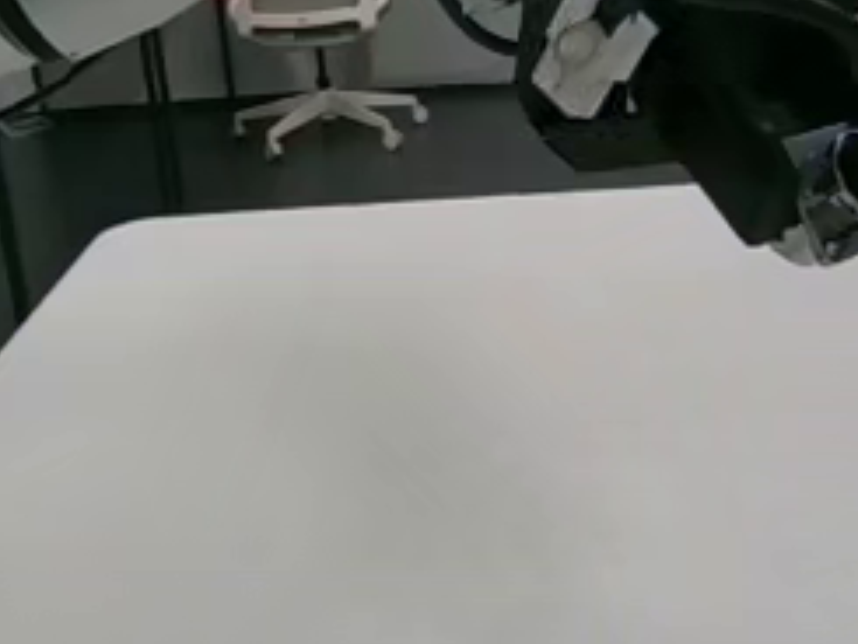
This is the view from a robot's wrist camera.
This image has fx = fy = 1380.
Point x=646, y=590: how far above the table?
It's 0.0 cm up.

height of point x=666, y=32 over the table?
Its height is 28.0 cm.

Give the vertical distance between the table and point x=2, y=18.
It's 27.6 cm up.

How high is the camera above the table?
The camera is at 33.3 cm.

